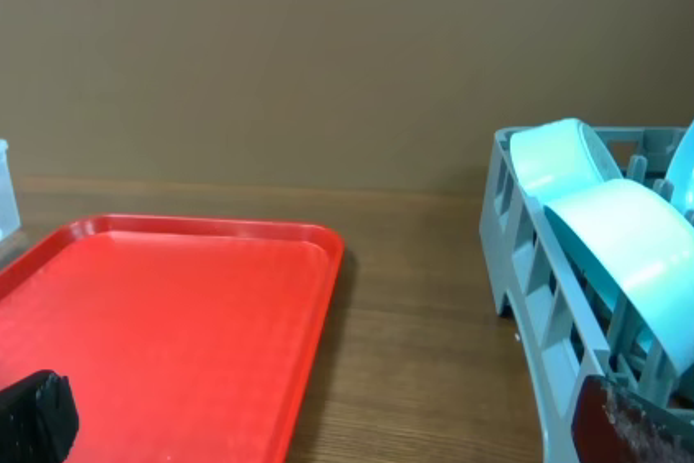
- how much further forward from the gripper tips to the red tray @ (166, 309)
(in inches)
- 11.3 in.
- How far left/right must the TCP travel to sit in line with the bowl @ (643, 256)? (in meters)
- 0.161 m to the right.
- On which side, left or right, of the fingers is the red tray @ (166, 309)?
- Left.
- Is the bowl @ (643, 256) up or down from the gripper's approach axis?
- Down.
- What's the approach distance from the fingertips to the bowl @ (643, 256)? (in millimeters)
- 158 mm.
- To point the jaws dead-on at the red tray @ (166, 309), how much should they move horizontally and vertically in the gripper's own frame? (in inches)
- 5.0 in to the left and 7.4 in down.
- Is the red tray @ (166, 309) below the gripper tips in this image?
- No.
